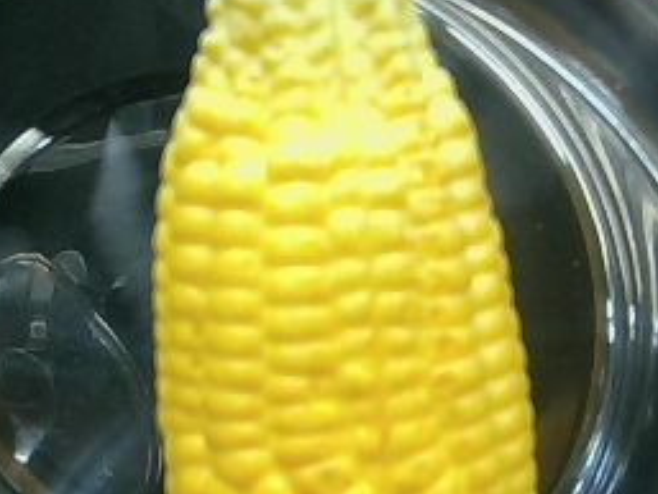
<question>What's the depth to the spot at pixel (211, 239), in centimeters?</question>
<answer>The depth is 12.5 centimeters.</answer>
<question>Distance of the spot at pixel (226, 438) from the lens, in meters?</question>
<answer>Somewhere near 0.127 meters.</answer>
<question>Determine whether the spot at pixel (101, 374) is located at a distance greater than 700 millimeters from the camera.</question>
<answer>no</answer>
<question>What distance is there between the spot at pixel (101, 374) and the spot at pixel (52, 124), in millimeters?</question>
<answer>Around 65 millimeters, point to point.</answer>
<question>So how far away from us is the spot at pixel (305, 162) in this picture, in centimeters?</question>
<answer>I'd say 12.2 centimeters.</answer>
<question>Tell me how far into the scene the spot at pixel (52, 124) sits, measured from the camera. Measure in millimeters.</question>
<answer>Depth: 277 millimeters.</answer>
